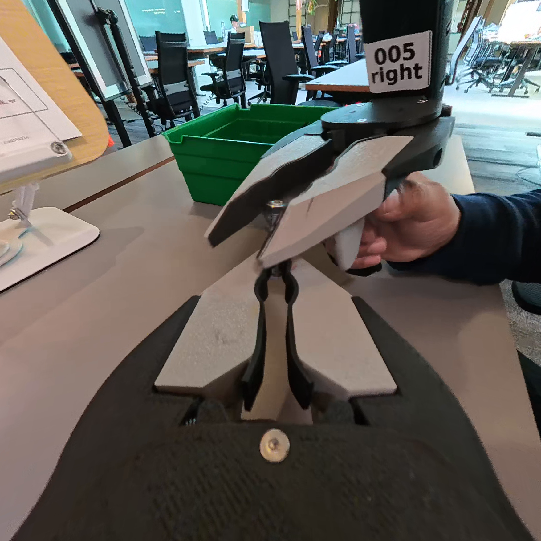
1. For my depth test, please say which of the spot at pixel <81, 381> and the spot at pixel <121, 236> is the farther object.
the spot at pixel <121, 236>
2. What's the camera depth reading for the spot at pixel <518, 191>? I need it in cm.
191.1 cm
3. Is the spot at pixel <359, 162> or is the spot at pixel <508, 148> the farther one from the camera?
the spot at pixel <508, 148>
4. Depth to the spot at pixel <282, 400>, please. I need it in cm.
18.1 cm
